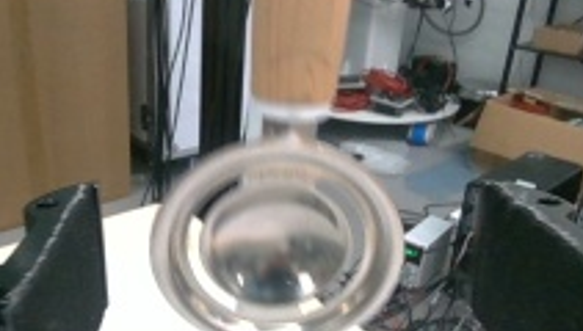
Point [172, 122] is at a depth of 2.0 meters.
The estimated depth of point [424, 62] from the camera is 3.4 meters.
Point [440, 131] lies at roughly 3.3 meters from the camera.
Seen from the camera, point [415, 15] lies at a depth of 3.5 meters.
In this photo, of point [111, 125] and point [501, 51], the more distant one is point [501, 51].
